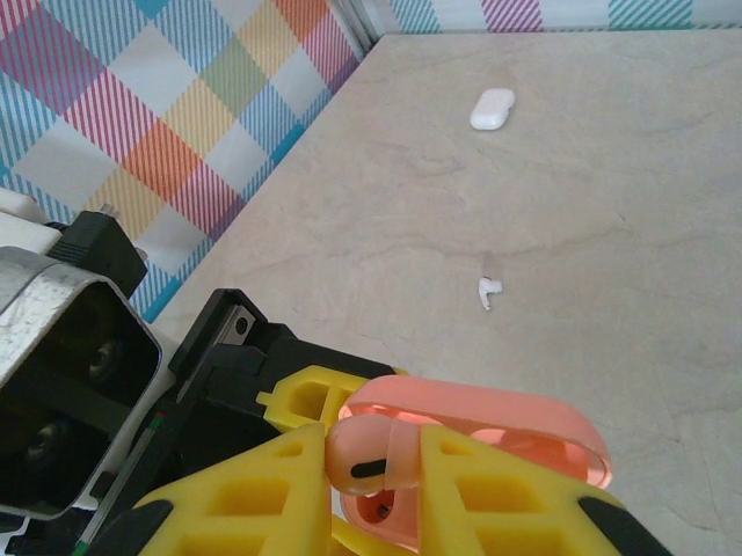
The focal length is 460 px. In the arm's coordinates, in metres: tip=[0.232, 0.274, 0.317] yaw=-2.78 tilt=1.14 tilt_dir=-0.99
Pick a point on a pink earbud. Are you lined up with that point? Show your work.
Pink earbud: pixel (370, 448)
Where the gripper would land if it went straight down: (372, 451)
Gap right in the image ≈ 0.003 m
Gap up in the image ≈ -0.002 m
Image right, in the arm's axes = (cos(yaw), sin(yaw)) = (cos(-2.78), sin(-2.78)) = (-0.935, -0.354)
Image up, in the arm's axes = (-sin(yaw), cos(yaw)) = (0.354, -0.935)
Move = gap right × image right + gap up × image up = 0.003 × (-0.935, -0.354) + (-0.002) × (0.354, -0.935) = (-0.004, 0.001) m
Goal = tip + move = (0.232, 0.274) + (-0.004, 0.001) = (0.228, 0.275) m
Length of the move = √((-0.004)² + 0.001²) = 0.004 m
Lined up (within 0.02 m)? 0.004 < 0.02, so yes
